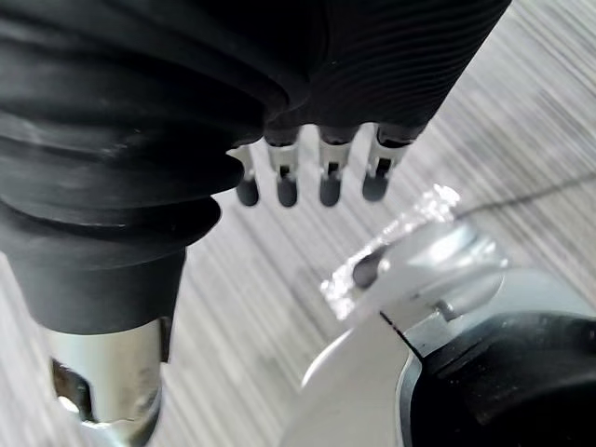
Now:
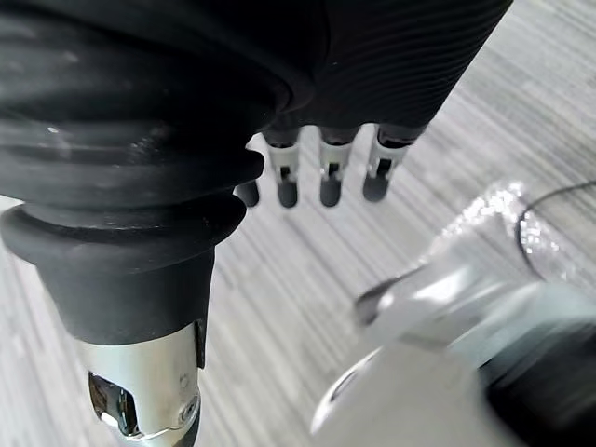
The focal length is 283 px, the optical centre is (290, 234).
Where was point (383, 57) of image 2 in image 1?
on the gripper
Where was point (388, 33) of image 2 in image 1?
on the gripper
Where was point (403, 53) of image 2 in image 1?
on the gripper
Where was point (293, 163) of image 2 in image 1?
on the gripper
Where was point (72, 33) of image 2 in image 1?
on the gripper
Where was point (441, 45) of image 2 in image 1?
on the gripper
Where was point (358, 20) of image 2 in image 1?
on the gripper
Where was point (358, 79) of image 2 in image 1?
on the gripper
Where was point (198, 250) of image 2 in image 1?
on the gripper
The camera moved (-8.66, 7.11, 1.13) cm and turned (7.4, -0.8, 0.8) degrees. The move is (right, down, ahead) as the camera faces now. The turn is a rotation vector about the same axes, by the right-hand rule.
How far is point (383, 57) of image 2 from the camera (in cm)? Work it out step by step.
Same point in image 1: it moves with the camera, so can't triangulate
Estimated depth ≈ 7.4 cm
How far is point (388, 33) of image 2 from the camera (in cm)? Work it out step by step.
Same point in image 1: it moves with the camera, so can't triangulate
Estimated depth ≈ 6.7 cm
